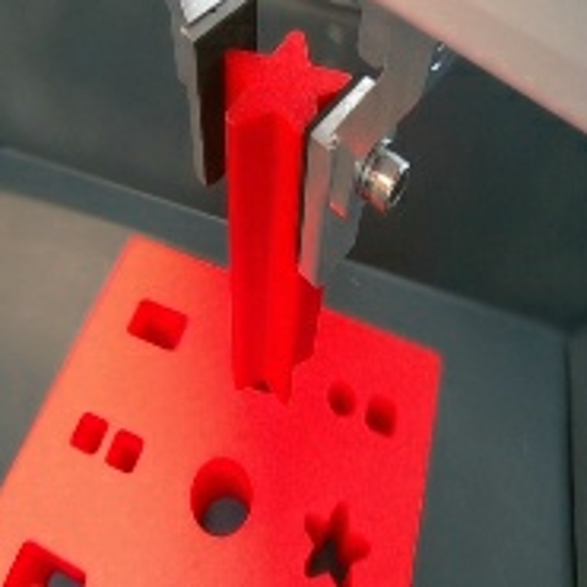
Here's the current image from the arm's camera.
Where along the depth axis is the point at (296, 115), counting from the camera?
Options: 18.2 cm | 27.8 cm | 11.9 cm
11.9 cm
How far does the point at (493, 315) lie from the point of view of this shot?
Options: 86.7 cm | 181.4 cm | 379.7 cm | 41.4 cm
41.4 cm
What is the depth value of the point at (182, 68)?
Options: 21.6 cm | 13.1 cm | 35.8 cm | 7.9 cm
13.1 cm
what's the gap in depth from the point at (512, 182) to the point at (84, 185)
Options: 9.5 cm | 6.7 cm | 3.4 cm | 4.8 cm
9.5 cm
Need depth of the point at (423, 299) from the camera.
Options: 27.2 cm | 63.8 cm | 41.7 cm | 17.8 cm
41.7 cm
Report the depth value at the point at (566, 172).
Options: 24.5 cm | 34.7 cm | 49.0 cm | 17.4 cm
34.7 cm
